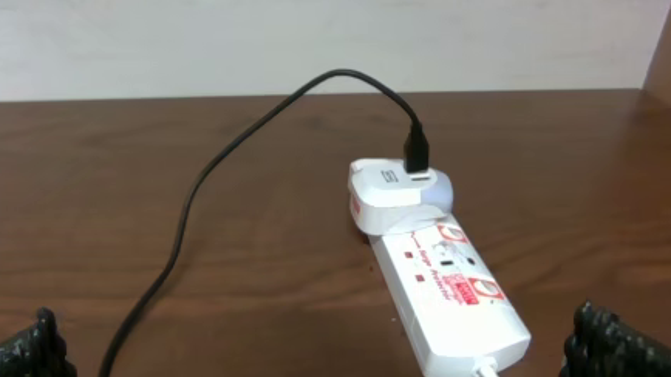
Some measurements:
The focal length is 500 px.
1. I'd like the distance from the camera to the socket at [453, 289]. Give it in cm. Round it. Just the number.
30
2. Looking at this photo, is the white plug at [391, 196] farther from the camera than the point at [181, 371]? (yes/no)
Yes.
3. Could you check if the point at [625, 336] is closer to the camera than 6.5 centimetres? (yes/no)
No.
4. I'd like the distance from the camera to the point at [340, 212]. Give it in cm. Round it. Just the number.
40
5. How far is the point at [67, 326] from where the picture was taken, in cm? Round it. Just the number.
29
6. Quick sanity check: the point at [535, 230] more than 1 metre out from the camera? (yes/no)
No.
